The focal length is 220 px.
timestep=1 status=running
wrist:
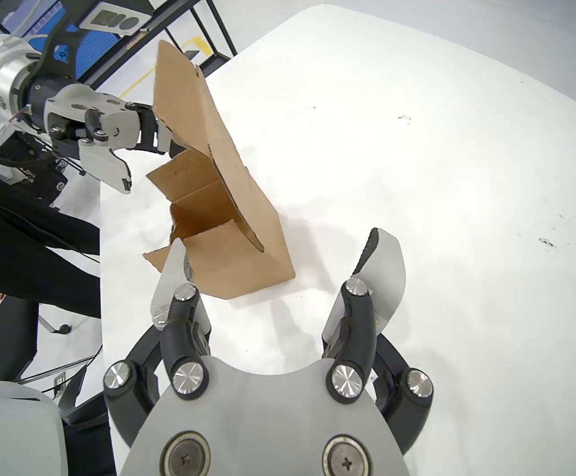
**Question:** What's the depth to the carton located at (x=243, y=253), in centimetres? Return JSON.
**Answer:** {"value_cm": 16}

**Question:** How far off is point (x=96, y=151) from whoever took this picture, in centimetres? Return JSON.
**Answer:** {"value_cm": 15}

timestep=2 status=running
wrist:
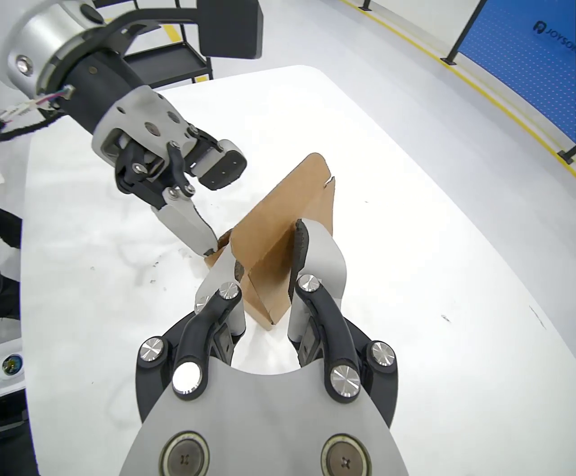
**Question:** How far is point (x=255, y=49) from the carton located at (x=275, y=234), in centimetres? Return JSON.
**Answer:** {"value_cm": 11}

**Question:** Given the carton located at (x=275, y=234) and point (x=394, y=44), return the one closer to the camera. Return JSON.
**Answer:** {"value": "carton located at (x=275, y=234)"}

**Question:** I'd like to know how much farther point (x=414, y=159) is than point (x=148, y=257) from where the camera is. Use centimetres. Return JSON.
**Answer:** {"value_cm": 103}

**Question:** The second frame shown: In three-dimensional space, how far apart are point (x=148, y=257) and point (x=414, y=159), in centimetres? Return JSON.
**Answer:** {"value_cm": 152}

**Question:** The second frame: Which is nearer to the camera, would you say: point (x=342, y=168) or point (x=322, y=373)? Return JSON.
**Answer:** {"value": "point (x=322, y=373)"}

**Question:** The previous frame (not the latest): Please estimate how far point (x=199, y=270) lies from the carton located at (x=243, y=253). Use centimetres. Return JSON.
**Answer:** {"value_cm": 4}

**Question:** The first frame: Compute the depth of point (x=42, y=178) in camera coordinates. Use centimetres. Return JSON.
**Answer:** {"value_cm": 129}

